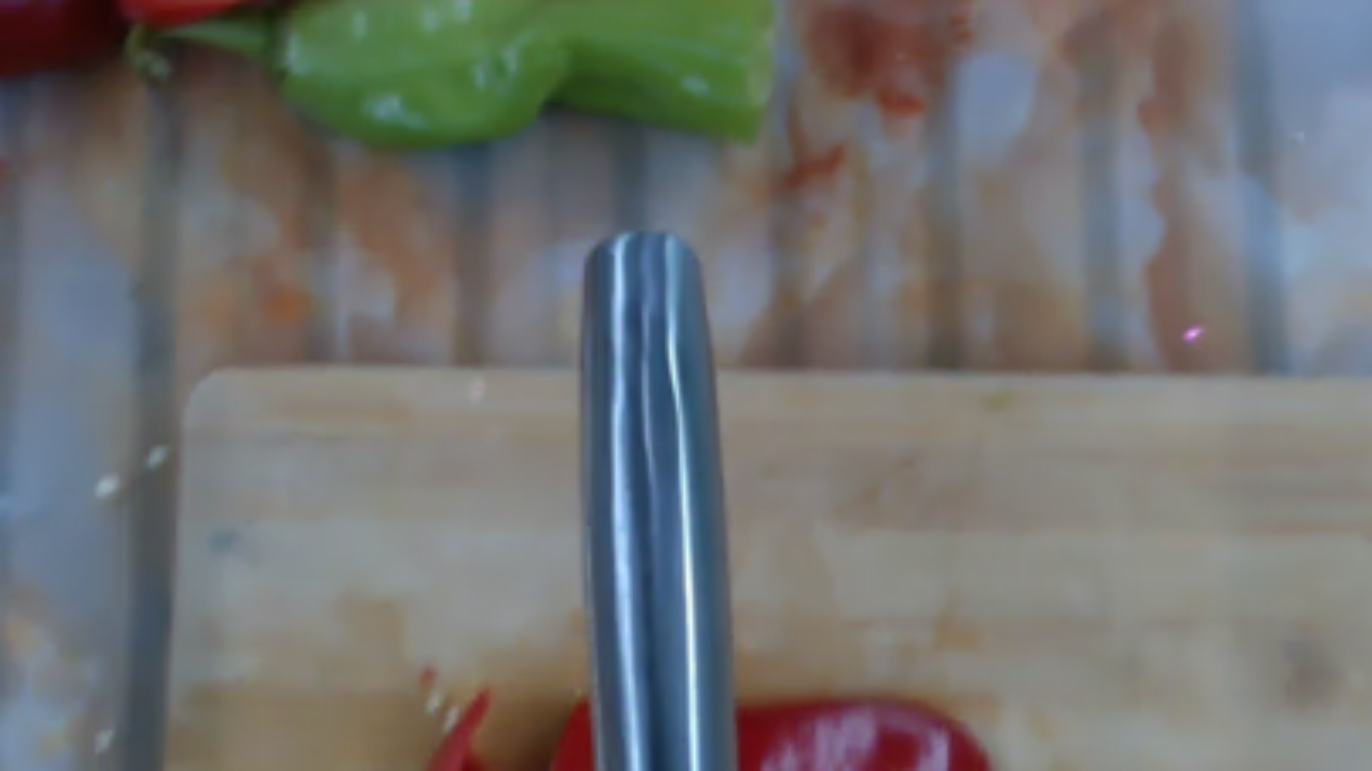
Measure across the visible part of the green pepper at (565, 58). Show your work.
Actual size ≈ 12.4 cm
Opposite edges: (270, 64), (773, 54)
Size in pixels = sqrt((773 - 270)^2 + (64 - 54)^2) = 503 px
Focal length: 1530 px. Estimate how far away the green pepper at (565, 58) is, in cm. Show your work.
Depth = focal length * actual size / size in pixels = 1530 * 12.4 / 503 = 37.7 cm
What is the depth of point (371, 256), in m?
0.399
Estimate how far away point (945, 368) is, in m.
0.393
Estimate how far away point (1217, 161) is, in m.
0.399
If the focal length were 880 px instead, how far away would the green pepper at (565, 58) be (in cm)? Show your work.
Depth = focal length * actual size / size in pixels = 880 * 12.4 / 503 = 21.7 cm
